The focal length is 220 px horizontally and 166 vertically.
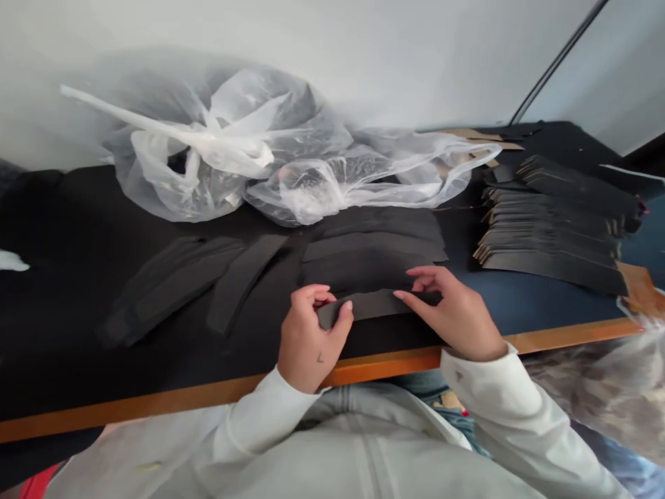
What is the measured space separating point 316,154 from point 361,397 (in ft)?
1.62

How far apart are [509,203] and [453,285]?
267 millimetres

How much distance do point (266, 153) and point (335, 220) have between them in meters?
0.16

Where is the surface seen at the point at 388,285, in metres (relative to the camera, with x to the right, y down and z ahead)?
(0.082, 0.069, 0.321)

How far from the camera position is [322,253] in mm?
335

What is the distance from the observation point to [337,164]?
301 millimetres

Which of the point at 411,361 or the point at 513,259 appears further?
the point at 513,259

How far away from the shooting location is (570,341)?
0.30m

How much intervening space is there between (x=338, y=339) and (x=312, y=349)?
0.03 m

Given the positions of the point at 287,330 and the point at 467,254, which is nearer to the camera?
the point at 287,330

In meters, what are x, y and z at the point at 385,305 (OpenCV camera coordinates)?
(0.068, 0.096, 0.286)

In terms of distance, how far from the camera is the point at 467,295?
0.767ft

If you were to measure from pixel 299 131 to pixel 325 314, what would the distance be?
0.34 meters

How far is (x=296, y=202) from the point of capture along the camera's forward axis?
0.30m

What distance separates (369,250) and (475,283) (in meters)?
0.17

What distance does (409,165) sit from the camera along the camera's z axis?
0.32 metres

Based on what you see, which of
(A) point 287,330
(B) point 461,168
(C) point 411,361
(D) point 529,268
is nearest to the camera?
(A) point 287,330

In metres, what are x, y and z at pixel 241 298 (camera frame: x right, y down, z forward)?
(-0.129, 0.093, 0.317)

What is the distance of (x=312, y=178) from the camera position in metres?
0.29

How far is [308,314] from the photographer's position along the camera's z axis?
0.23m

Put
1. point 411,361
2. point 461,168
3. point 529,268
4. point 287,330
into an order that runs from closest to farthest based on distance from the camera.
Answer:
point 287,330 < point 411,361 < point 529,268 < point 461,168

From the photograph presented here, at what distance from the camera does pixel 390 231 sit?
0.35 metres

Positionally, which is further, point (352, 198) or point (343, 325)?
point (352, 198)
